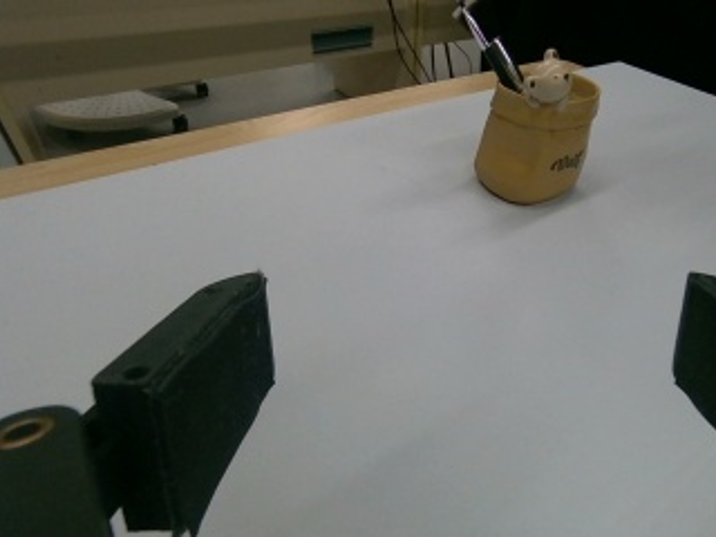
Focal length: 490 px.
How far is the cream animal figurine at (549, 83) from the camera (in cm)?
31.9
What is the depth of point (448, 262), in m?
0.307
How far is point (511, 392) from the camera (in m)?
0.233
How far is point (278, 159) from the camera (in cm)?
39.9
